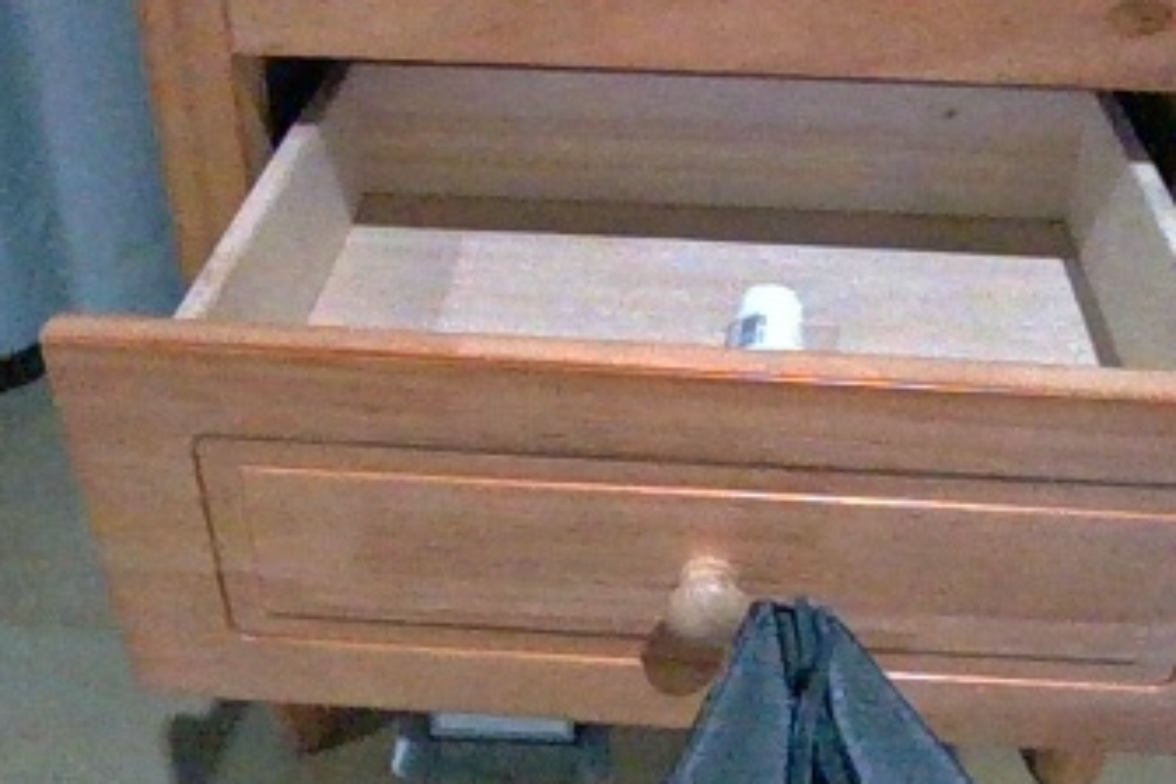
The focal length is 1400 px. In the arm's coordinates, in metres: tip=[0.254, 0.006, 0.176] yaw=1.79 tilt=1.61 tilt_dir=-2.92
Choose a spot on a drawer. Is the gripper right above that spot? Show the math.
Drawer: at (414, 533)
Spot straight below the gripper: below the picture
Error right in the picture ≈ -0.071 m
Error up in the picture ≈ 0.252 m
Picture right, in the arm's axes = (cos(yaw), sin(yaw)) = (cos(1.79), sin(1.79)) = (-0.217, 0.976)
Picture up, in the arm's axes = (-sin(yaw), cos(yaw)) = (-0.976, -0.217)
Move = error right · picture right + error up · picture up = -0.071 · (-0.217, 0.976) + 0.252 · (-0.976, -0.217) = (-0.231, -0.124) m
New position = tip + move = (0.254, 0.006) + (-0.231, -0.124) = (0.023, -0.118) m
Distance to move = √((-0.231)² + (-0.124)²) = 0.262 m
Lined up (within 0.02 m)? 0.262 ≥ 0.02, so no
